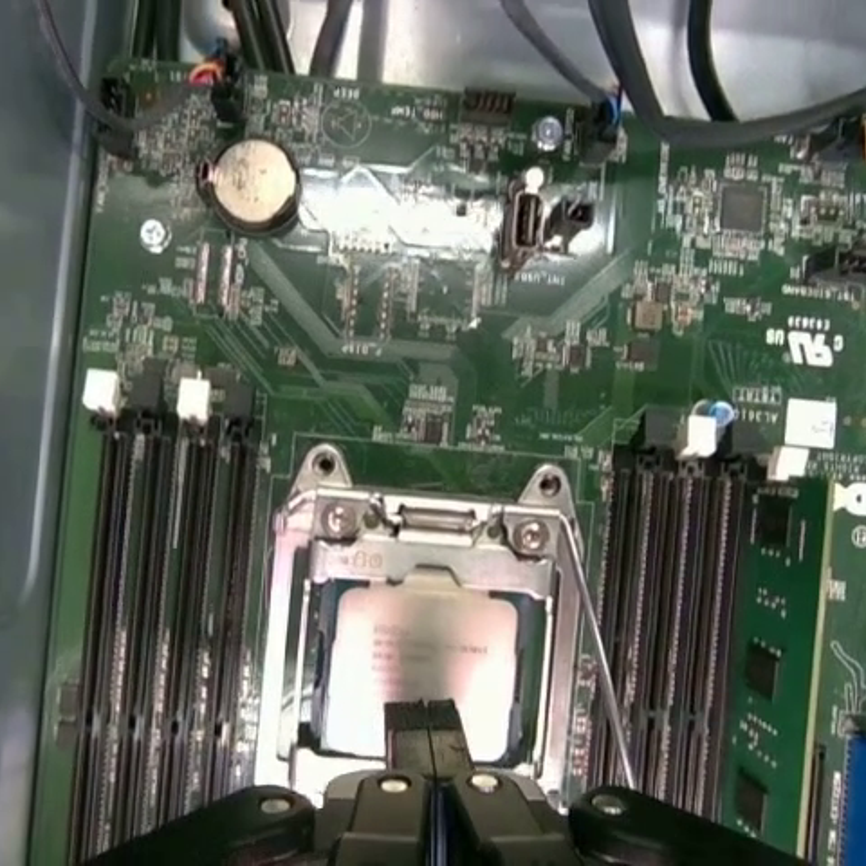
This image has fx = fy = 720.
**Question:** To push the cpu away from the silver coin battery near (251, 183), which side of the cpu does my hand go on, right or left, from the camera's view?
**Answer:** left

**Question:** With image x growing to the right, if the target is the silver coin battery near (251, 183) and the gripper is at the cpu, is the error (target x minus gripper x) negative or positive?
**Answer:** negative

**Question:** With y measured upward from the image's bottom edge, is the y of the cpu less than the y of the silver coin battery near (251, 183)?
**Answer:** yes

